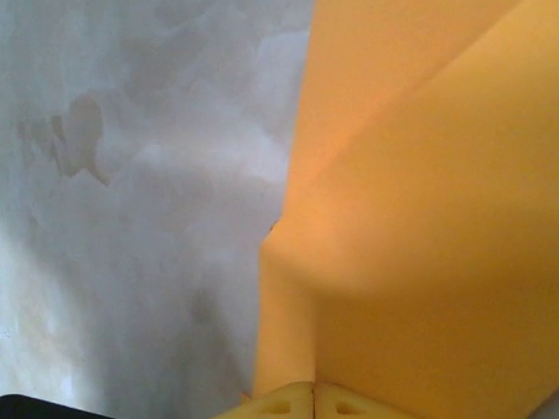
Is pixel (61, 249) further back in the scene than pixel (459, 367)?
Yes.
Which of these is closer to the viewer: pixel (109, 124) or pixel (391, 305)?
Pixel (391, 305).
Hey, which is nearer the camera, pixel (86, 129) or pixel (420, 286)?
Pixel (420, 286).
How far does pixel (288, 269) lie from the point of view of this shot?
9.3 cm.
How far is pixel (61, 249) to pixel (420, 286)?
14.8 cm.
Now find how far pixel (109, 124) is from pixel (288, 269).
8.4 cm.
